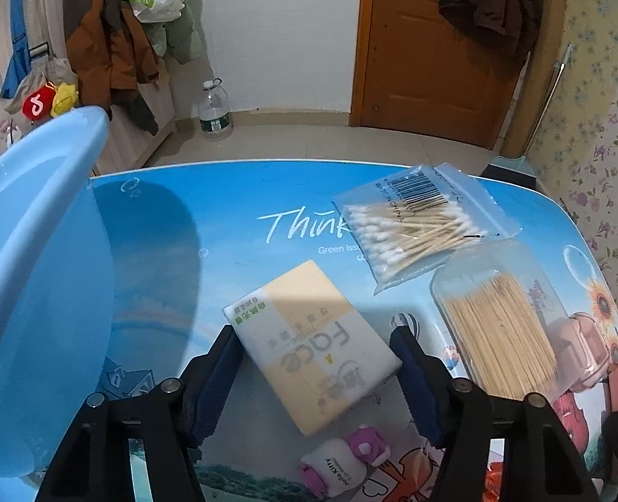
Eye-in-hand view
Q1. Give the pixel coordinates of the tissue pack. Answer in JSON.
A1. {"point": [313, 352]}

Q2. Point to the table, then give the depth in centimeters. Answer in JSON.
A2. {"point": [209, 242], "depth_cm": 16.9}

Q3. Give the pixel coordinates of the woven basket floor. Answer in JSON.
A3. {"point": null}

